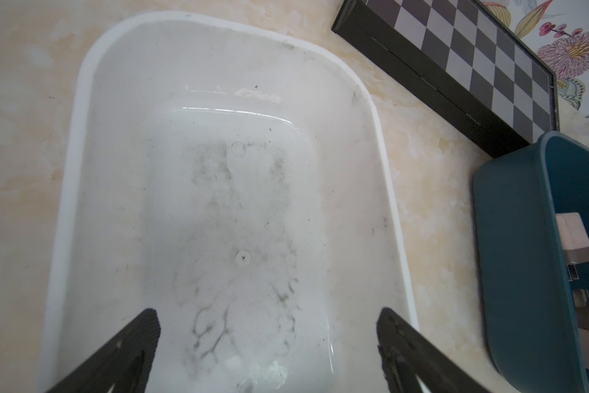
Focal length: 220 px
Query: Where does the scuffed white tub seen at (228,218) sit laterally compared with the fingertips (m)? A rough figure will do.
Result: left: 0.03 m
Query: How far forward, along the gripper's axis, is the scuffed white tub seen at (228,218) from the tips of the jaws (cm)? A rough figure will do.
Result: 8 cm
